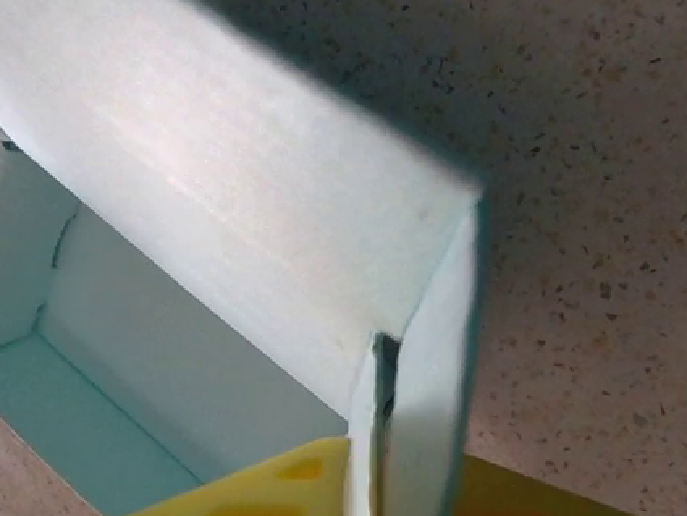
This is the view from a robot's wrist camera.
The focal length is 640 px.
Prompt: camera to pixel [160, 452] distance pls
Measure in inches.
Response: 10.3

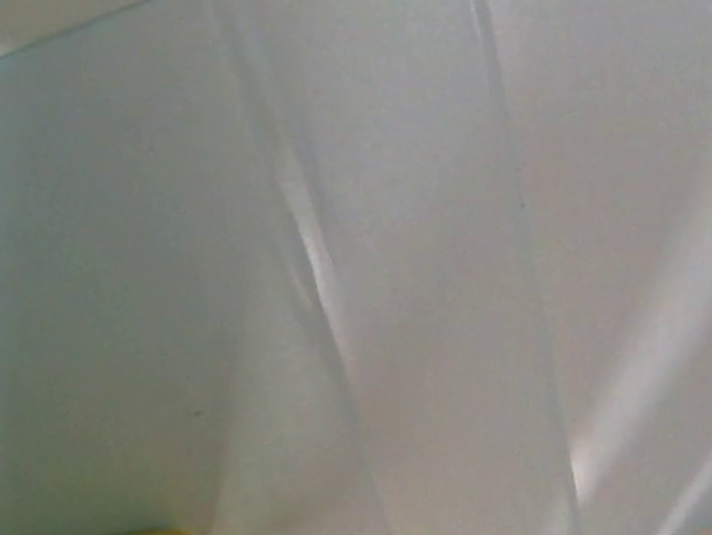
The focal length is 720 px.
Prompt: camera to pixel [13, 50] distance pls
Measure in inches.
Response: 2.6

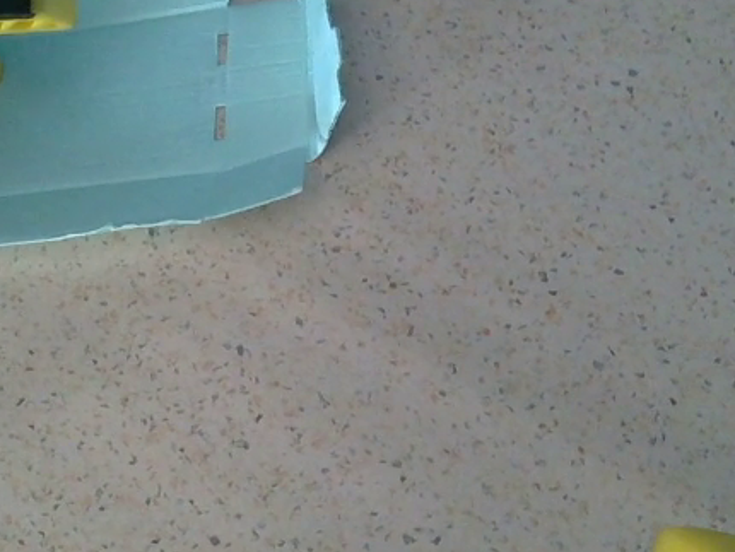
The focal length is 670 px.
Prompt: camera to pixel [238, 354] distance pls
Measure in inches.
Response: 10.5

